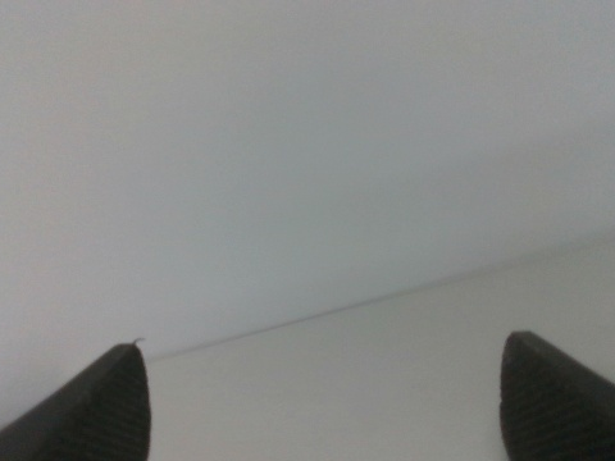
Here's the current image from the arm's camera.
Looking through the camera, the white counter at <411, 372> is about 64.0 centimetres away.
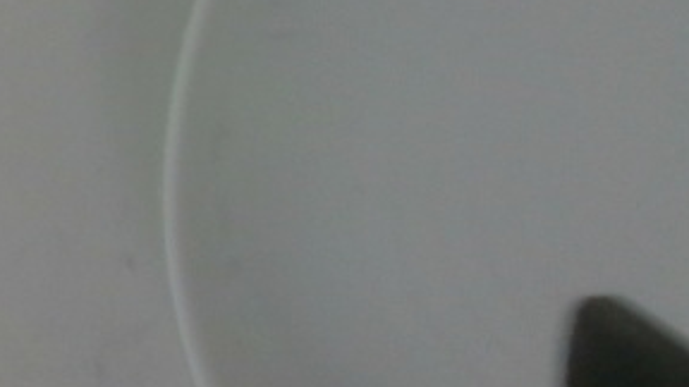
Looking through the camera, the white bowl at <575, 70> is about 19.5 centimetres away.
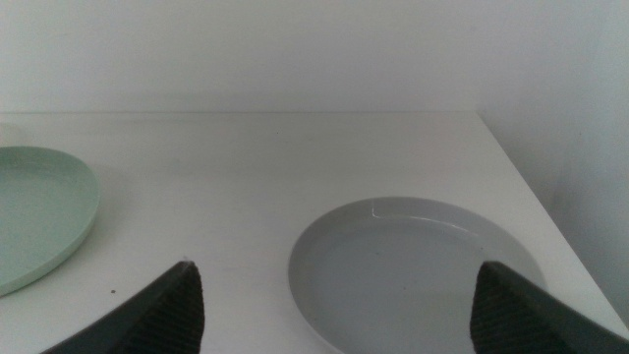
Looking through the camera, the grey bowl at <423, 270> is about 35.1 centimetres away.
